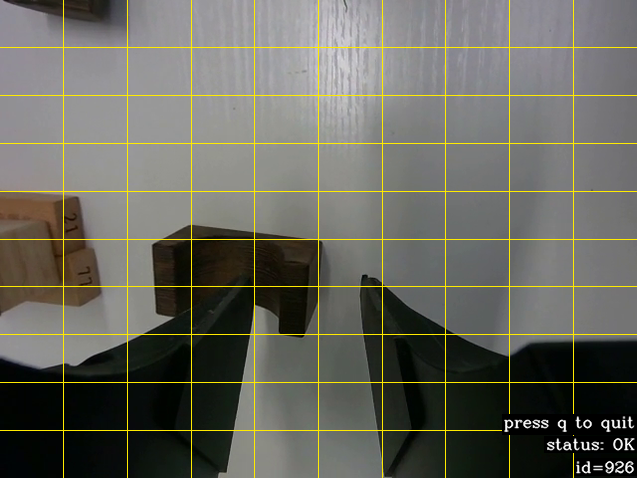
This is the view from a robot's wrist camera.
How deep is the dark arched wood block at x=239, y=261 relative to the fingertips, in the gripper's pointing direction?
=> 13 mm
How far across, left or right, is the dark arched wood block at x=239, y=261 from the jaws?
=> Left: 27 mm
